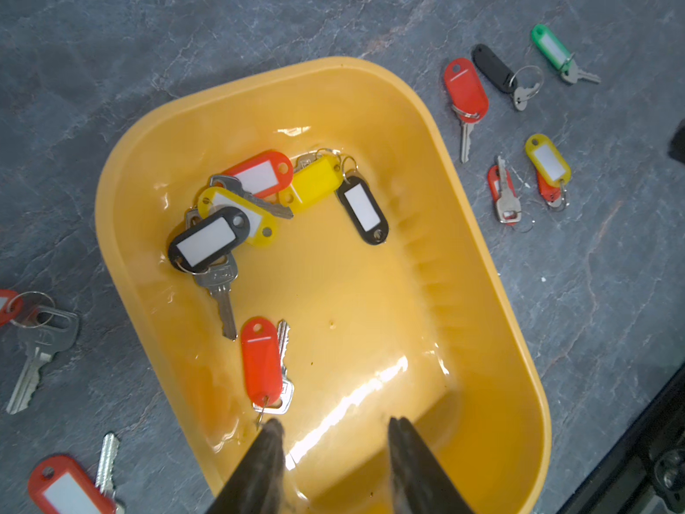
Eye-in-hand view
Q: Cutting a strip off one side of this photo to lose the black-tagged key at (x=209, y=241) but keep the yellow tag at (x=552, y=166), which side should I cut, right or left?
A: left
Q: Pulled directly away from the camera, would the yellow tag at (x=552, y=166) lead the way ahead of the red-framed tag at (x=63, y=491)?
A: yes
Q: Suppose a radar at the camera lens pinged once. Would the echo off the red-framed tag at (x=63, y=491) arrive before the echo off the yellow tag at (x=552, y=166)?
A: yes
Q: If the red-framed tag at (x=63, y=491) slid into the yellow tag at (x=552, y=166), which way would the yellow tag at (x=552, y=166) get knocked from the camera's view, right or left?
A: right
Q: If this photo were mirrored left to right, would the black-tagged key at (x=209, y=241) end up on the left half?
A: no
